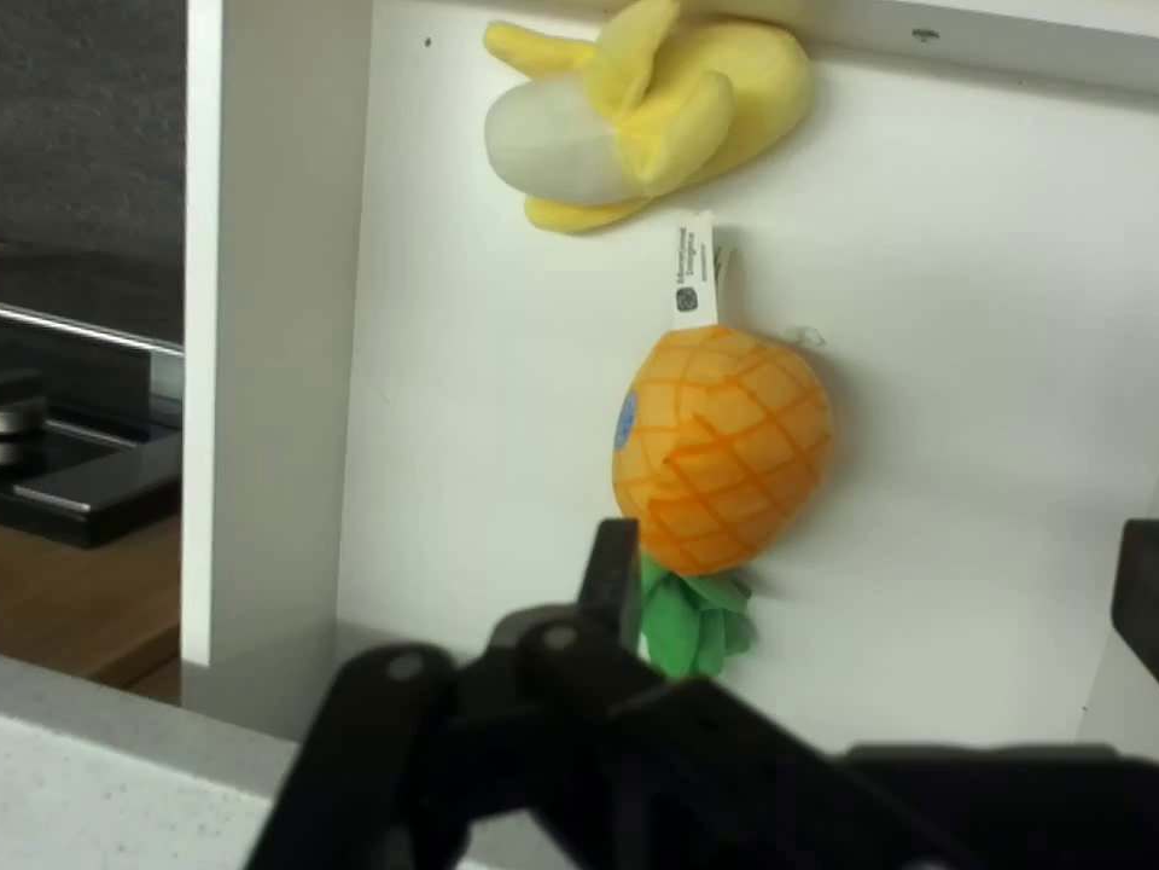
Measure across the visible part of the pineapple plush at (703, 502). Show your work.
Physical span ~ 7.0 cm
Opposite edges: (612, 469), (781, 530)
Span in pixels = sqrt((781 - 612)**2 + (530 - 469)**2) = 180 px
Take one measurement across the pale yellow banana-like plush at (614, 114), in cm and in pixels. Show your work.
Physical span ~ 12.7 cm
Opposite edges: (487, 135), (810, 83)
Span in pixels = sqrt((810 - 487)**2 + (135 - 83)**2) = 327 px
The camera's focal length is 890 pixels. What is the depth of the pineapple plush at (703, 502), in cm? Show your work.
Distance = focal length * physical span / span in pixels = 890 * 7.0 / 180 = 34.6 cm
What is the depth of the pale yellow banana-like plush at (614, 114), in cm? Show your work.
Distance = focal length * physical span / span in pixels = 890 * 12.7 / 327 = 34.6 cm
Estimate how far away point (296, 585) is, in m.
0.42
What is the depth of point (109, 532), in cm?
45.4
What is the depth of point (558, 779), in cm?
11.7
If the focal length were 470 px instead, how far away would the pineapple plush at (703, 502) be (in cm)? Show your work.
Distance = focal length * physical span / span in pixels = 470 * 7.0 / 180 = 18.3 cm
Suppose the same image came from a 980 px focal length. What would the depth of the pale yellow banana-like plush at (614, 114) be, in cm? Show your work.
Distance = focal length * physical span / span in pixels = 980 * 12.7 / 327 = 38.1 cm
